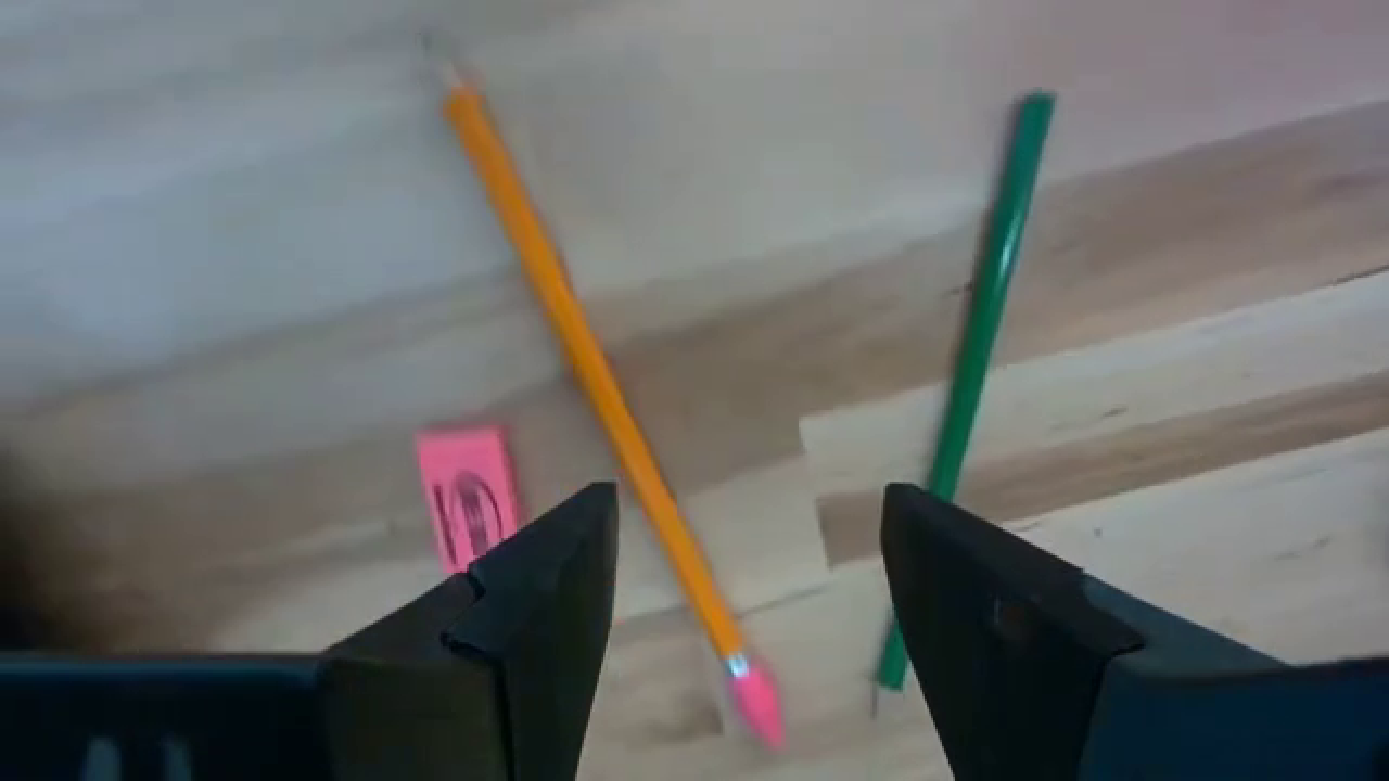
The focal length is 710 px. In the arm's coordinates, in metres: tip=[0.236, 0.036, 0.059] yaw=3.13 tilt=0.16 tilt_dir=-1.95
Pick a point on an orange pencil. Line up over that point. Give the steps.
Orange pencil: pixel (597, 402)
Where the gripper would land: (722, 412)
Gap right in the picture ≈ -0.032 m
Gap up in the picture ≈ 0.004 m
Picture right, in the arm's axes = (cos(yaw), sin(yaw)) = (cos(3.13), sin(3.13)) = (-1.000, 0.012)
Picture up, in the arm's axes = (-sin(yaw), cos(yaw)) = (-0.012, -1.000)
Move = gap right × picture right + gap up × picture up = -0.032 × (-1.000, 0.012) + 0.004 × (-0.012, -1.000) = (0.032, -0.004) m
Goal = tip + move = (0.236, 0.036) + (0.032, -0.004) = (0.268, 0.032) m
Length of the move = √(0.032² + (-0.004)²) = 0.032 m
Lined up to begin with (within 0.02 m)? 0.032 ≥ 0.02, so no
